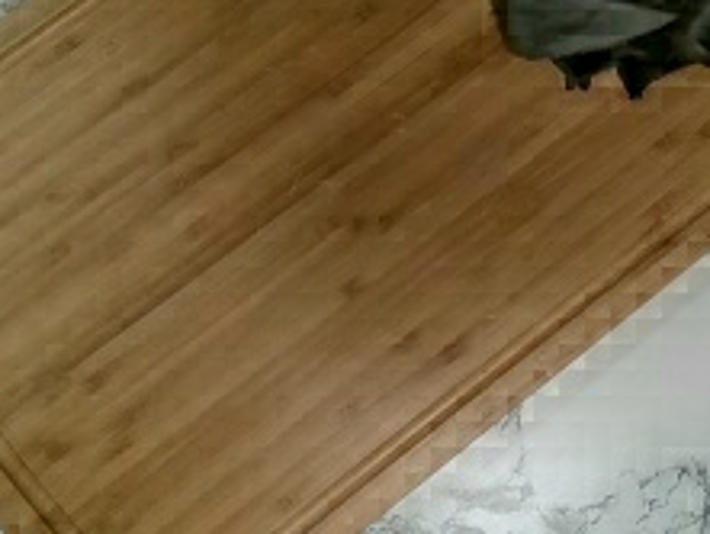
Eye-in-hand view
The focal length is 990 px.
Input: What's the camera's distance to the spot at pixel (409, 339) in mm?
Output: 444
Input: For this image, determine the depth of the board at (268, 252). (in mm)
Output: 457
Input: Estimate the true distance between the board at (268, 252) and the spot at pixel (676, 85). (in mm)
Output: 205
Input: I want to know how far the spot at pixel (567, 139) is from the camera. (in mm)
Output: 454
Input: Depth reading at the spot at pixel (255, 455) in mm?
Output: 442
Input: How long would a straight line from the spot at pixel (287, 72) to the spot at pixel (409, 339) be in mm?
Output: 139
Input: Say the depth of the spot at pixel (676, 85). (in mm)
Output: 454
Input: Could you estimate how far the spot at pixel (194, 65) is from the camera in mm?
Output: 476
